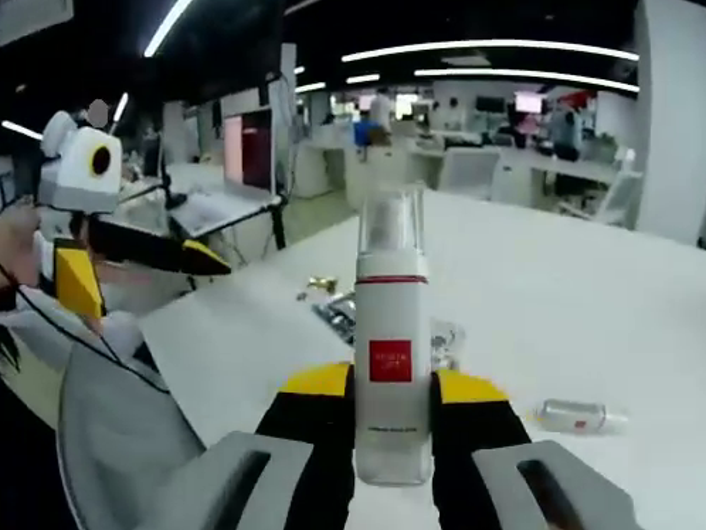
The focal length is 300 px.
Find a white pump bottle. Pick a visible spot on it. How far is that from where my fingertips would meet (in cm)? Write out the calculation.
Where the fingertips would meet: pixel (421, 352), depth ≈ 12.8 cm
White pump bottle: pixel (390, 329), depth ≈ 10.0 cm
Ahead = object depth − fingertip depth = 10.0 − 12.8 = -2.8 cm
Right of the fingertips ≈ -1.3 cm
Down from the fingertips ≈ -2.1 cm
Straight-line distance = √(ahead² + right² + down²) = √((-2.8)² + (-1.3)² + (-2.1)²) = 3.7 cm
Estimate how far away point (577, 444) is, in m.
0.241
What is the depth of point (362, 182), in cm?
321.2
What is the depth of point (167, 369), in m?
0.343
